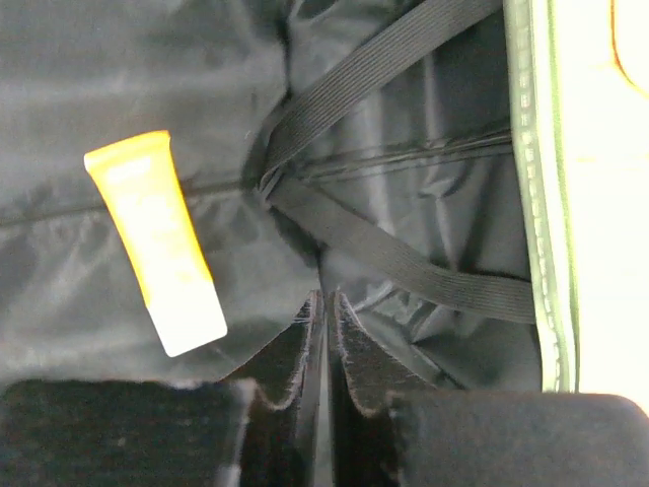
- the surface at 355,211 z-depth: 10 in.
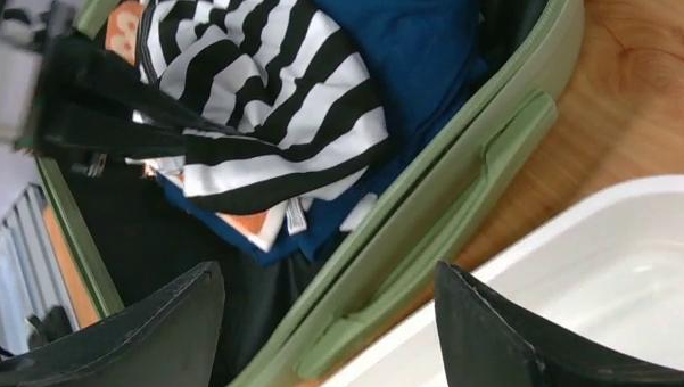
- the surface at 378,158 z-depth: 12 in.
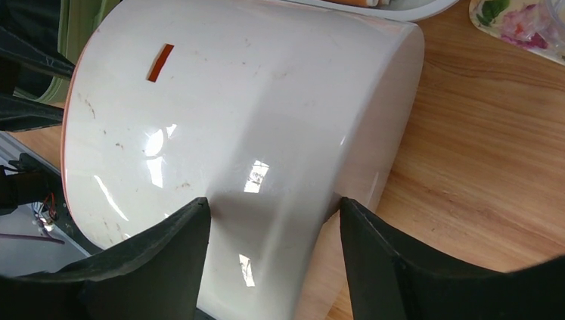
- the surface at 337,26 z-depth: 6 in.
